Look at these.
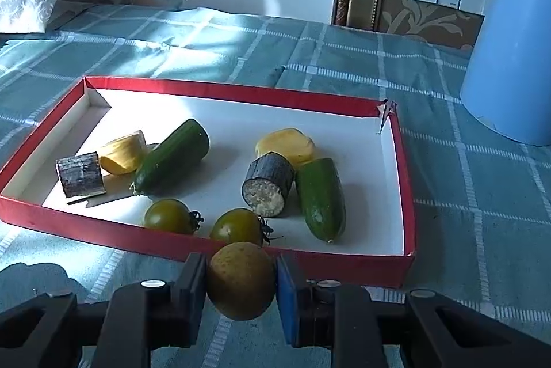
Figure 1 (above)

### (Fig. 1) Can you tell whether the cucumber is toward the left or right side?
left

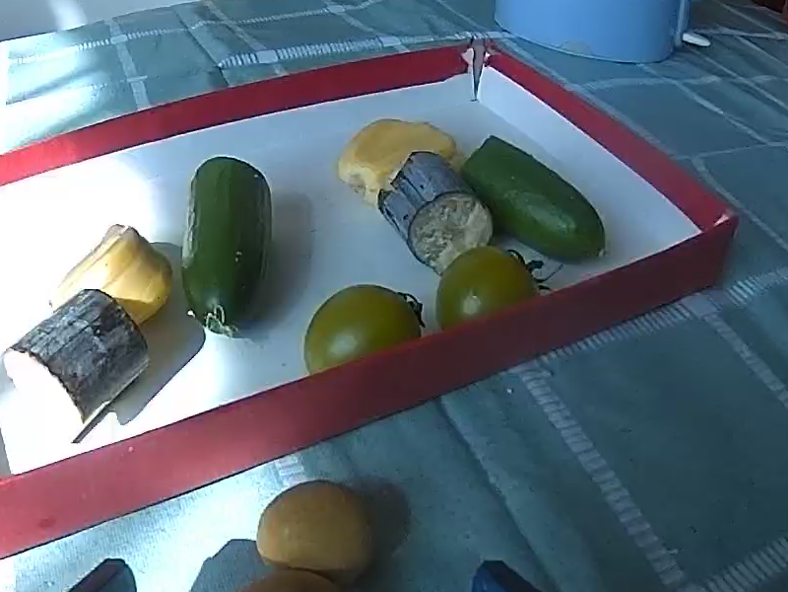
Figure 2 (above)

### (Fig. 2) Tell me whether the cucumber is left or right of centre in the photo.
left

